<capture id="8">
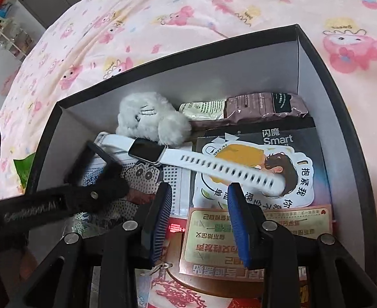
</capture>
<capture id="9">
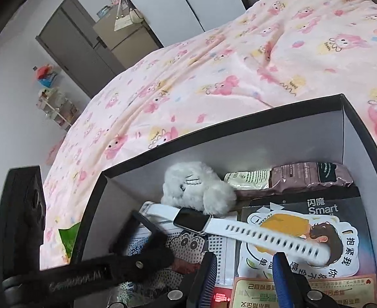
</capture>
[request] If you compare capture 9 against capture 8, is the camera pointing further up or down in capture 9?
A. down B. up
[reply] B.
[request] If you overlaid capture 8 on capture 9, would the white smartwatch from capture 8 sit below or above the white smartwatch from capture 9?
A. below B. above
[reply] B.
